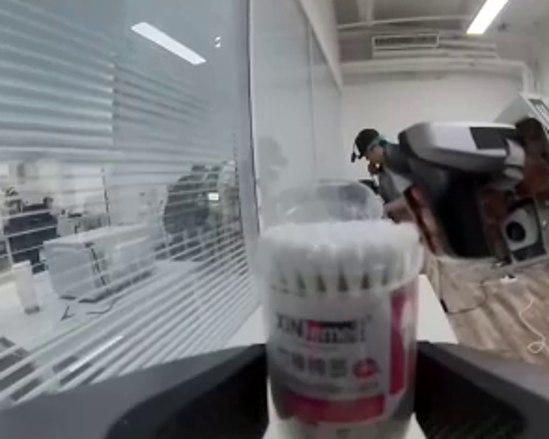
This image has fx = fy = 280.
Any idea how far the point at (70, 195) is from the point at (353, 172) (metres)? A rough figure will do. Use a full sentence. Measured point to point, the point at (70, 195) and the point at (353, 172) are 3.7 m apart.
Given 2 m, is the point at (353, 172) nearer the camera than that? No
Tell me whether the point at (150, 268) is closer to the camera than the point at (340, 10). Yes
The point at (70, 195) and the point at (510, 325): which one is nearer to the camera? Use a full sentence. Of the point at (70, 195) and the point at (510, 325), the shallower in depth is the point at (70, 195).
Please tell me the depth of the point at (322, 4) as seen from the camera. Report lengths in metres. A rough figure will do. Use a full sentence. The point at (322, 4) sits 2.1 m from the camera.
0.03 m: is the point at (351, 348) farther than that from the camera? Yes
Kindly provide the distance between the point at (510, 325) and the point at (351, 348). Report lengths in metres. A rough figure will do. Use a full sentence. The distance of the point at (510, 325) from the point at (351, 348) is about 2.3 m.
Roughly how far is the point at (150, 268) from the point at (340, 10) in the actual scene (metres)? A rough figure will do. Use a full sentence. The Euclidean distance from the point at (150, 268) to the point at (340, 10) measures 3.7 m.
